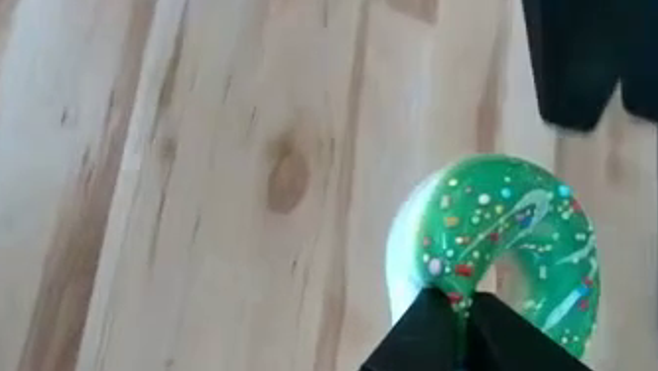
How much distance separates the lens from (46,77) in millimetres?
248

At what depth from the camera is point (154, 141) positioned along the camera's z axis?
260 mm

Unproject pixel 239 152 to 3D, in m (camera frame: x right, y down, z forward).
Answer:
(-0.036, -0.013, 0.275)

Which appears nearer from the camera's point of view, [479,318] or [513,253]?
[479,318]

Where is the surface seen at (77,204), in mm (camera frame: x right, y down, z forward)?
(-89, 7, 243)

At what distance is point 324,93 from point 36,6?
0.385 feet

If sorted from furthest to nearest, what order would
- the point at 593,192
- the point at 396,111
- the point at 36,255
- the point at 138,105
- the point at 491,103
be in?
the point at 593,192 → the point at 491,103 → the point at 396,111 → the point at 138,105 → the point at 36,255

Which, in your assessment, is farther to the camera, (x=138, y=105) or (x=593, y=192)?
(x=593, y=192)

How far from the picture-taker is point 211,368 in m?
0.25

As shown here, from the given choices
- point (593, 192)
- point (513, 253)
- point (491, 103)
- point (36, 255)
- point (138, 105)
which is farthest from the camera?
point (593, 192)

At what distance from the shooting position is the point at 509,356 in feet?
0.25

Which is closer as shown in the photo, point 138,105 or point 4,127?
point 4,127

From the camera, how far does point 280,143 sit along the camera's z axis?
0.933 ft

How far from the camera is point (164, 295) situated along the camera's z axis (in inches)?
9.78

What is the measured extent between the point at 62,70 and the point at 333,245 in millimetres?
126

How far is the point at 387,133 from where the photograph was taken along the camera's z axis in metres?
0.31

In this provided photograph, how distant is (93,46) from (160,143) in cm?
4.3

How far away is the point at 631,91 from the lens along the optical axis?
0.10 meters

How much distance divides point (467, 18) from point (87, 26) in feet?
0.64

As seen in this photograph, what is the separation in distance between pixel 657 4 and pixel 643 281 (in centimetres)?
32.8

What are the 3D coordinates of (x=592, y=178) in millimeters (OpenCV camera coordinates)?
(161, -4, 373)

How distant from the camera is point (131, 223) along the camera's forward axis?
24.9 cm
